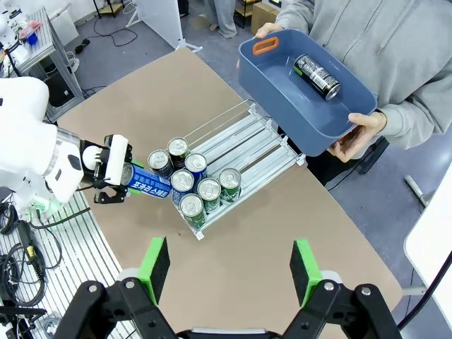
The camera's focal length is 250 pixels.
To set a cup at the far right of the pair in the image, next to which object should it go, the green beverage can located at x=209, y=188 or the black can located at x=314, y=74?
The black can.
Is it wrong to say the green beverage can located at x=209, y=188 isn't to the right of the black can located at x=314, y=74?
No.
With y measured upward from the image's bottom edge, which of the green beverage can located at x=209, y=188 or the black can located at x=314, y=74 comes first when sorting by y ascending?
The green beverage can.
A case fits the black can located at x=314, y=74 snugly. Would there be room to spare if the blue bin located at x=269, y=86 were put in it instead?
No.
